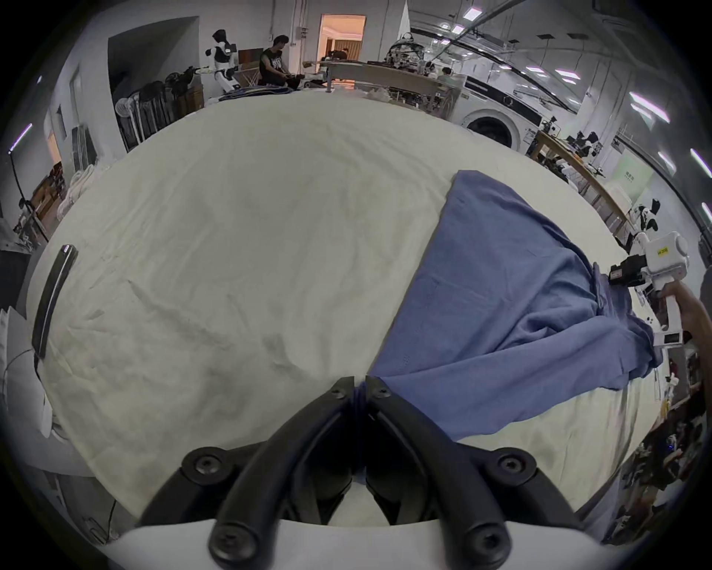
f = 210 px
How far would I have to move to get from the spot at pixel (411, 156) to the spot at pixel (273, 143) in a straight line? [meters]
Around 0.221 m.
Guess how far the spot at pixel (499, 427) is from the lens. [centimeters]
The camera is 11.6 cm from the spot at pixel (499, 427).
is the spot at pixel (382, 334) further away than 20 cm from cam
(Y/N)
N
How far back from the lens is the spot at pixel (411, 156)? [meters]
0.298 m or so.
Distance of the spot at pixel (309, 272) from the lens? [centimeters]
The camera is 15.5 cm from the spot at pixel (309, 272).
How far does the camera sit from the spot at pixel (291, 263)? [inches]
I'd say 6.2 in.
